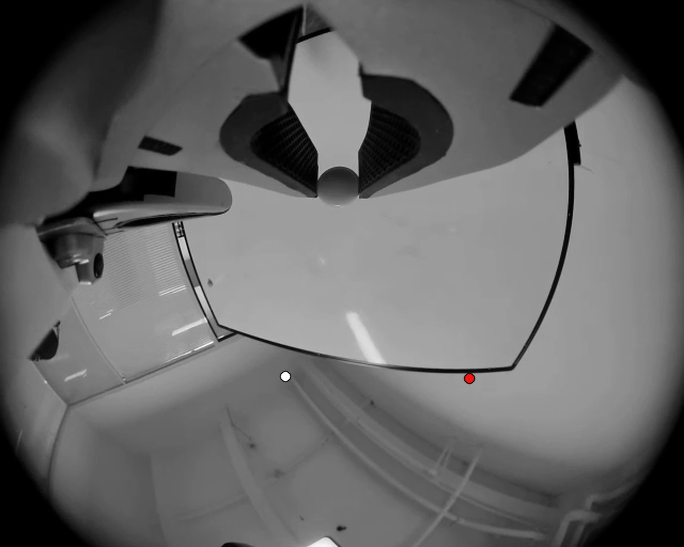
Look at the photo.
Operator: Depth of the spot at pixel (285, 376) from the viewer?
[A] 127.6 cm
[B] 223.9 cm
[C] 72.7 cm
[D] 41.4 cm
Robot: B
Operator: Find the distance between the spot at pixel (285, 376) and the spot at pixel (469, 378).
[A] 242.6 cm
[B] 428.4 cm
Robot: A
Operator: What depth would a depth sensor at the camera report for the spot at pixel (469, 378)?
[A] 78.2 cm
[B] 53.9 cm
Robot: A
